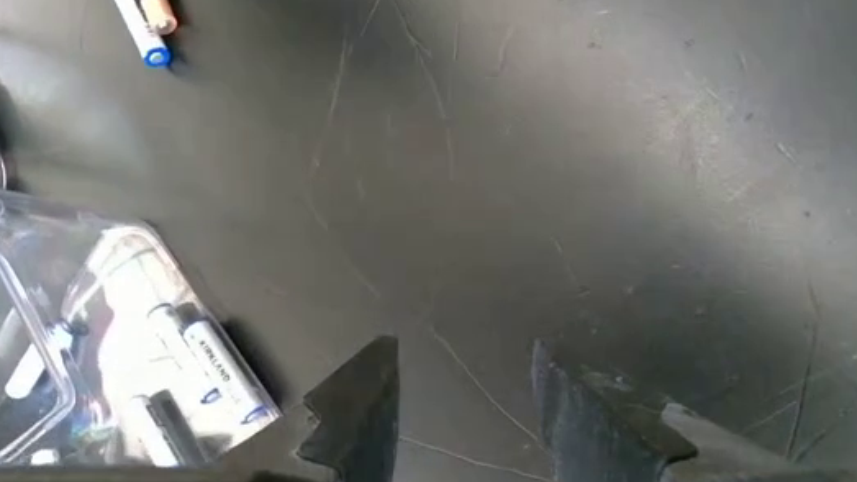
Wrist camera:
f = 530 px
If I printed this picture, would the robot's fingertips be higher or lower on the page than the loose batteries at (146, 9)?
lower
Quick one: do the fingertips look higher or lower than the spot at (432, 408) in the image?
higher
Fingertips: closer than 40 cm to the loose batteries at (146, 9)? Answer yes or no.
yes
